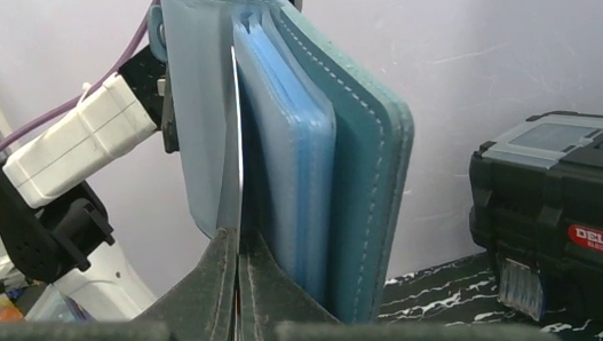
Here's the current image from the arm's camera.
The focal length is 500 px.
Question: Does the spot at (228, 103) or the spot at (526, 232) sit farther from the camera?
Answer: the spot at (526, 232)

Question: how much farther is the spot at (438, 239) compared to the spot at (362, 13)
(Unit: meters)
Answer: 0.13 metres

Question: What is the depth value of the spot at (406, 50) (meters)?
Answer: 0.75 metres

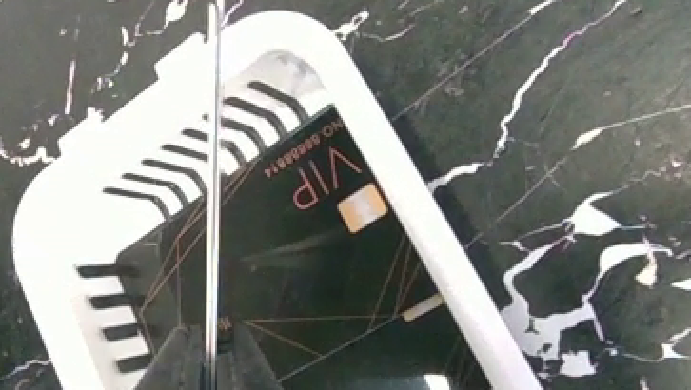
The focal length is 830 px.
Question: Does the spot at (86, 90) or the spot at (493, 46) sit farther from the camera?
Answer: the spot at (86, 90)

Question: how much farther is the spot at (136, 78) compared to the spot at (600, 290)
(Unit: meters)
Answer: 0.05 metres

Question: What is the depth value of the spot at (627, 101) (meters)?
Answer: 0.20 metres

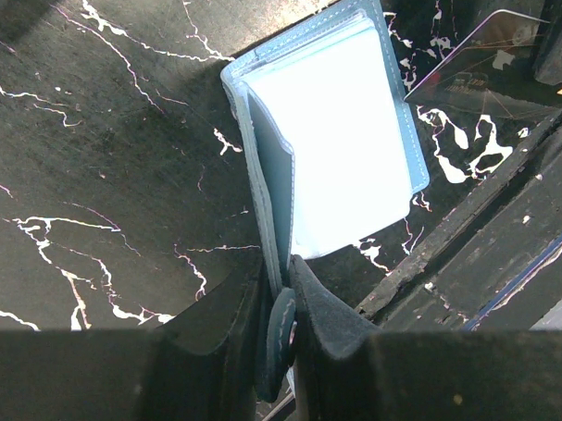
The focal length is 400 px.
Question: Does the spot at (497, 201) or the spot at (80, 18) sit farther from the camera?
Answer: the spot at (497, 201)

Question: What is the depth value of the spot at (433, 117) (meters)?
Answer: 0.21 metres

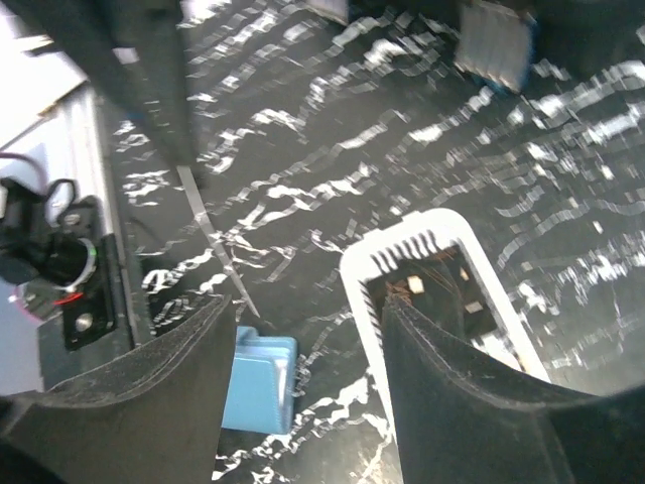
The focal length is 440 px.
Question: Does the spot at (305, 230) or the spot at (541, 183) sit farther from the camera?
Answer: the spot at (305, 230)

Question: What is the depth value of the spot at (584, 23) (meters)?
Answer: 0.33 metres

